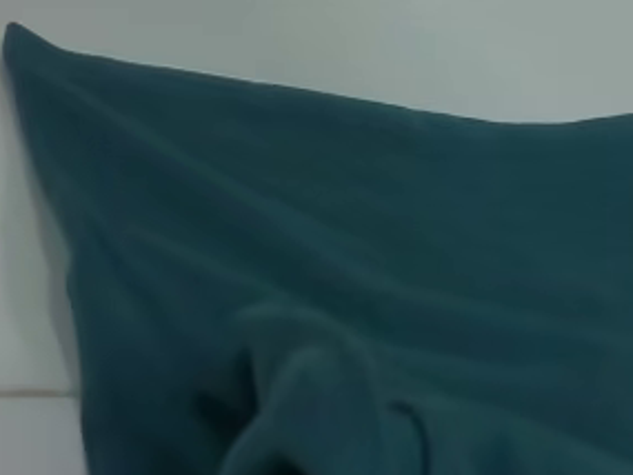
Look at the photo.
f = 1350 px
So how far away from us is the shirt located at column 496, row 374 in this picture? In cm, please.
38.9 centimeters.
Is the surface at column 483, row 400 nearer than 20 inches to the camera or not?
Yes.
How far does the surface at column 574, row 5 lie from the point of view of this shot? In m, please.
0.727 meters.
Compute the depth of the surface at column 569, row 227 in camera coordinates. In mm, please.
475 millimeters.
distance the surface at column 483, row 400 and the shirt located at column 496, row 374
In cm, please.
1.6 centimeters.
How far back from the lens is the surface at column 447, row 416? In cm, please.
22.9 centimeters.
